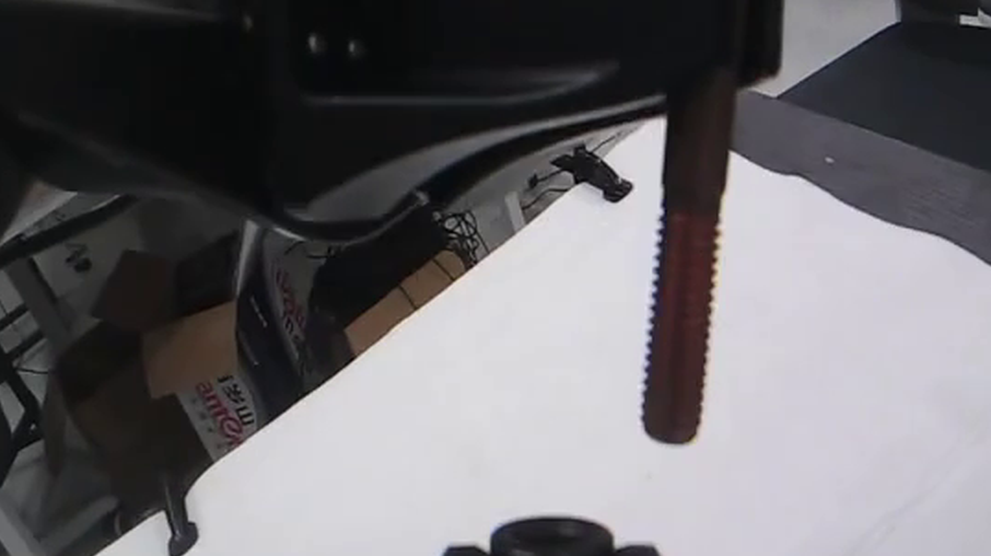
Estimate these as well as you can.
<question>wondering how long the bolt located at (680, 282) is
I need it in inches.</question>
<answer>1.6 in.</answer>
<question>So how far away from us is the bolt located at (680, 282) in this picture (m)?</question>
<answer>0.103 m.</answer>
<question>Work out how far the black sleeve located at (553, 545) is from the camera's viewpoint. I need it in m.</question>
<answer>0.102 m.</answer>
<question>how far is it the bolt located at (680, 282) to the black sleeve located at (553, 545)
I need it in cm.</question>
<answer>3.3 cm.</answer>
